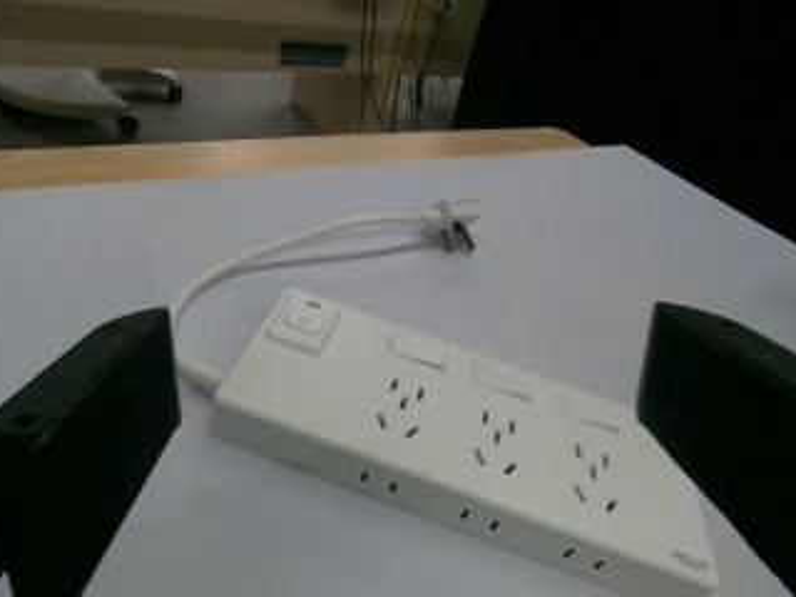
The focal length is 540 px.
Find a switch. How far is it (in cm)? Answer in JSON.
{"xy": [304, 324], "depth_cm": 26.5}
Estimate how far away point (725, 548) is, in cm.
24.7
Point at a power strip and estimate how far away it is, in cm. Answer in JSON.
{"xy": [471, 441], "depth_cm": 23.4}
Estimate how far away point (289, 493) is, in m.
0.224
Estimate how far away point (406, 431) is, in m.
0.231
